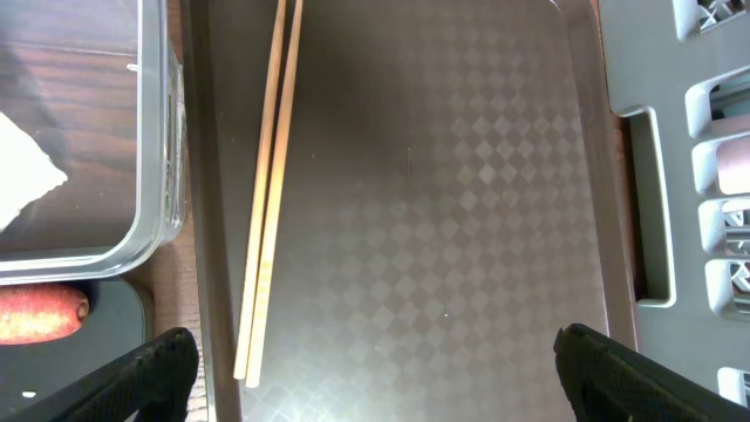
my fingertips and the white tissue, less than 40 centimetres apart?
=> yes
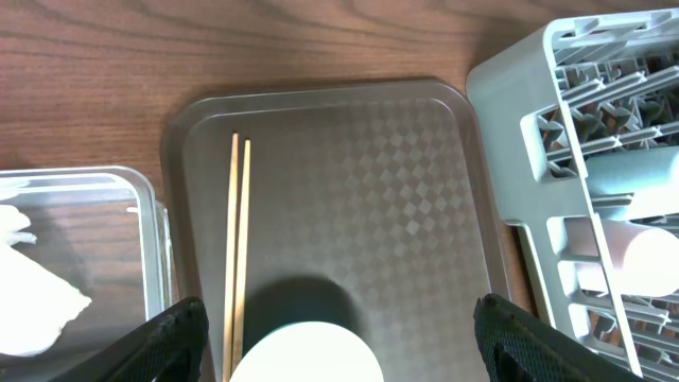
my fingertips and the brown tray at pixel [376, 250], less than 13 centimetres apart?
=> no
